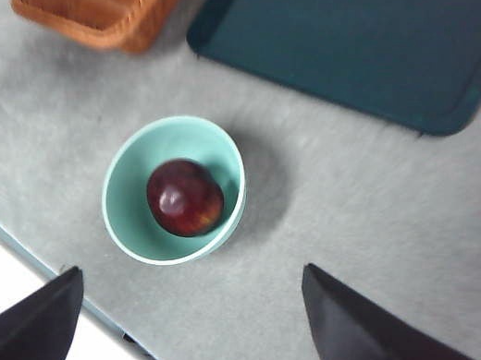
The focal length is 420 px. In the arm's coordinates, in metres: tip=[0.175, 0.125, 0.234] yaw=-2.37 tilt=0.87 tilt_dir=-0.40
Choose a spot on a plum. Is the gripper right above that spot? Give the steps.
Plum: pixel (183, 197)
Spot straight below the gripper: (312, 329)
Gap right in the image ≈ -0.074 m
Gap up in the image ≈ 0.090 m
Image right, in the arm's axes = (cos(yaw), sin(yaw)) = (cos(-2.37), sin(-2.37)) = (-0.717, -0.697)
Image up, in the arm's axes = (-sin(yaw), cos(yaw)) = (0.697, -0.717)
Move = gap right * image right + gap up * image up = -0.074 * (-0.717, -0.697) + 0.090 * (0.697, -0.717) = (0.116, -0.013) m
New position = tip + move = (0.175, 0.125) + (0.116, -0.013) = (0.291, 0.112) m
Distance to move = sqrt(0.116^2 + (-0.013)^2) = 0.117 m
Lined up (within 0.02 m)? 0.117 >= 0.02, so no
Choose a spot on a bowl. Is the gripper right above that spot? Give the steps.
Bowl: pixel (131, 226)
Spot straight below the gripper: (312, 329)
Gap right in the image ≈ -0.135 m
Gap up in the image ≈ 0.081 m
Image right, in the arm's axes = (cos(yaw), sin(yaw)) = (cos(-2.37), sin(-2.37)) = (-0.717, -0.697)
Image up, in the arm's axes = (-sin(yaw), cos(yaw)) = (0.697, -0.717)
Move = gap right * image right + gap up * image up = -0.135 * (-0.717, -0.697) + 0.081 * (0.697, -0.717) = (0.153, 0.036) m
New position = tip + move = (0.175, 0.125) + (0.153, 0.036) = (0.328, 0.161) m
Distance to move = sqrt(0.153^2 + 0.036^2) = 0.157 m
Lined up (within 0.02 m)? 0.157 >= 0.02, so no
